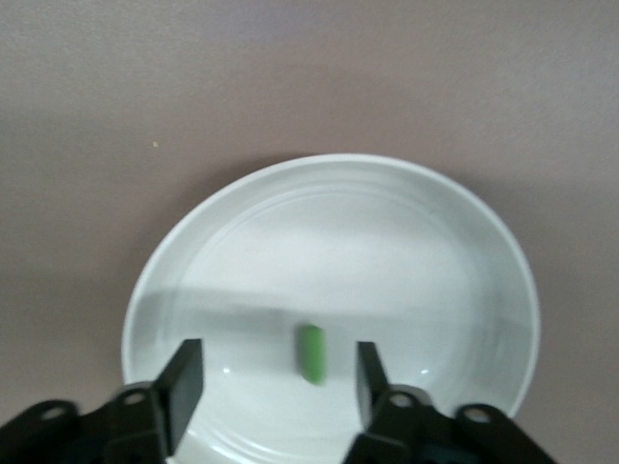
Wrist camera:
the plate at (363, 247) side relative to gripper (left/right) = Right
